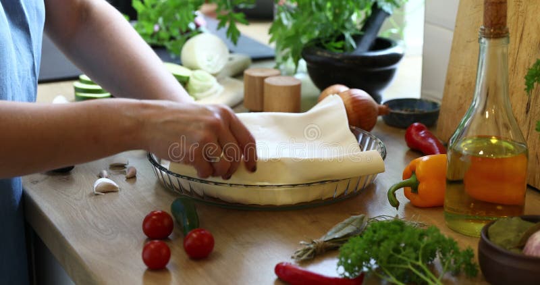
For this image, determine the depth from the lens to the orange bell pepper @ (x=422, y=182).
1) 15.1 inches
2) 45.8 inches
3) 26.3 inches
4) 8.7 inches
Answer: 2
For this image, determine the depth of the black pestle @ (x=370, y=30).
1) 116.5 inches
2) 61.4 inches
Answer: 2
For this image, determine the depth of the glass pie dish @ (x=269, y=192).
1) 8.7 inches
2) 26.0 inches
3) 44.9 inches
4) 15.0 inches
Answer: 3
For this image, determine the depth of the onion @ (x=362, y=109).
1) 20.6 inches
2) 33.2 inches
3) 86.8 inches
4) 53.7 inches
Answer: 4
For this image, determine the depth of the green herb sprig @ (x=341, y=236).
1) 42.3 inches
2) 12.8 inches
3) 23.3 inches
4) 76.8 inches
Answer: 1
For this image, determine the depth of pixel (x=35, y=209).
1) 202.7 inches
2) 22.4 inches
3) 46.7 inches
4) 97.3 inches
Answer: 3
